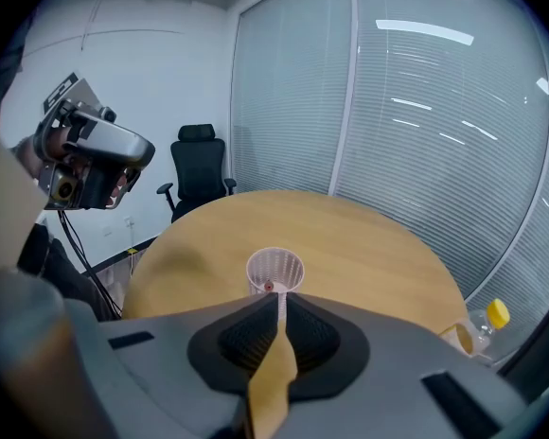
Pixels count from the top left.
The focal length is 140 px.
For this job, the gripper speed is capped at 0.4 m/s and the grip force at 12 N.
Say the depth of point column 321, row 222.
Answer: 507 millimeters
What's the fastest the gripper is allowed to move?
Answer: 0.4 m/s
Tell me how far into the scene the cup near column 274, row 270 sits, measured from the camera.
Answer: 252 millimeters
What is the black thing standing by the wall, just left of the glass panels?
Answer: An office chair
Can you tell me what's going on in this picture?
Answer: A gripper faces a round wooden table with a pale basket-like container on it, while another device is held up on the left and an office chair and glass panels with blinds are behind.
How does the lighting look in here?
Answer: The room is brightly lit, with light strips reflecting in the glass.
Camera-to-point column 222, row 96 range?
Answer: 1080 millimeters
Measure point column 176, row 112 to the cup near column 274, row 270, straight line.
Answer: 1559 millimeters
